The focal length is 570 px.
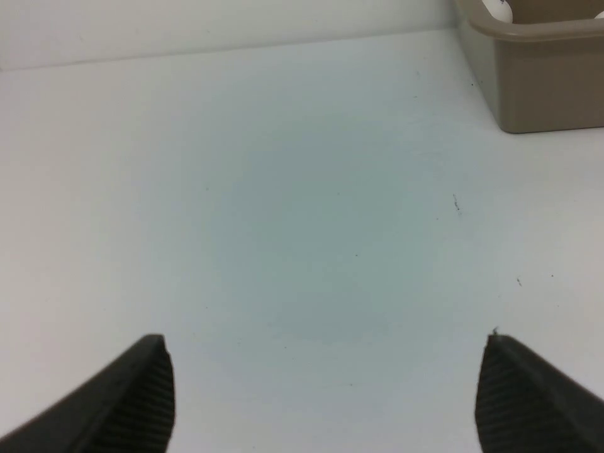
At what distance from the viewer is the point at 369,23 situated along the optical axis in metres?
0.552

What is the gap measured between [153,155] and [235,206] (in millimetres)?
98

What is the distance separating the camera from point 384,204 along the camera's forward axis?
36.6 cm

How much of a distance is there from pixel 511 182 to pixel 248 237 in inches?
6.86

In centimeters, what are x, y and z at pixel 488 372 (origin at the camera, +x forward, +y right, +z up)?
(11.2, 3.7, -2.9)

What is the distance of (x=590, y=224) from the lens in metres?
0.333

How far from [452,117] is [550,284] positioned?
0.174 m

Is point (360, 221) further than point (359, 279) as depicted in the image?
Yes

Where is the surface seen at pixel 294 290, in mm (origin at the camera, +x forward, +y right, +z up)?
(319, -4, -36)

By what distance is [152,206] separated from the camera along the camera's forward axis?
391 mm

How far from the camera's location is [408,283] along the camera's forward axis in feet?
1.031

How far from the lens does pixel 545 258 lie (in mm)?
317

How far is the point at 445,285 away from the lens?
1.016ft

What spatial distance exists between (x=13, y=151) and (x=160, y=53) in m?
0.179

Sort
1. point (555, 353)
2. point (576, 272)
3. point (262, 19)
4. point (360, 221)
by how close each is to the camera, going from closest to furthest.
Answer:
point (555, 353), point (576, 272), point (360, 221), point (262, 19)

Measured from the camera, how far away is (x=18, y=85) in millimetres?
552

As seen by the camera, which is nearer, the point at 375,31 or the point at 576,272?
the point at 576,272

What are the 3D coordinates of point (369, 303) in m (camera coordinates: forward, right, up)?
(0.306, 0.037, -0.042)

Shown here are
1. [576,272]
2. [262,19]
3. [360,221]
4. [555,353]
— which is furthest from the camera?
[262,19]

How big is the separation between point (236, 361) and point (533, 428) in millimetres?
211

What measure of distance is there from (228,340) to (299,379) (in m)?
0.046

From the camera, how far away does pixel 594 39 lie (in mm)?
331

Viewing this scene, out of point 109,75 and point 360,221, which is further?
point 109,75
